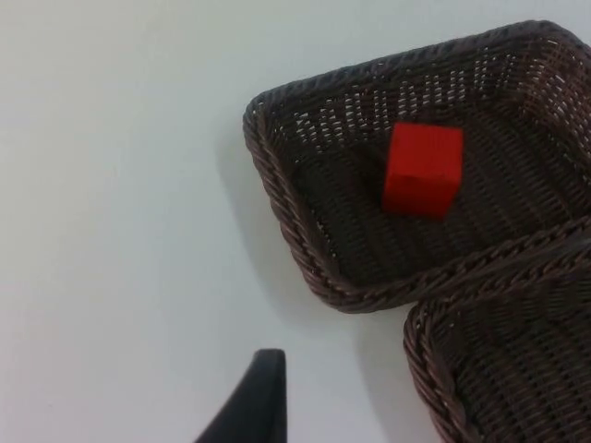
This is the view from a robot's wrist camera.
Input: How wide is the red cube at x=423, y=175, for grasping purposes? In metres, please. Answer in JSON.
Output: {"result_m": 0.051}
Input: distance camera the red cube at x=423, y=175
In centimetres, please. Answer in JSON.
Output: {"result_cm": 39.5}
